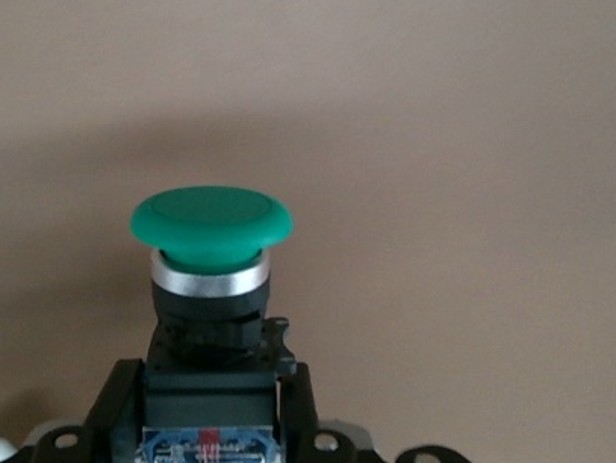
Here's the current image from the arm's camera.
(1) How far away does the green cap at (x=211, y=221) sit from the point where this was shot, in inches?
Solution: That's 5.6 in.
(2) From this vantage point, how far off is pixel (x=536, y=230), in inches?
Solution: Its depth is about 15.1 in.
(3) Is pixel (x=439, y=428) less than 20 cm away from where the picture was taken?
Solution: no
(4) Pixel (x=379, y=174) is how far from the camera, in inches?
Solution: I'd estimate 14.2 in.
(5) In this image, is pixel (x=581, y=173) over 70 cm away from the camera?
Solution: no
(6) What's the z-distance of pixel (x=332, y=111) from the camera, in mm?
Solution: The camera is 344 mm from pixel (x=332, y=111).
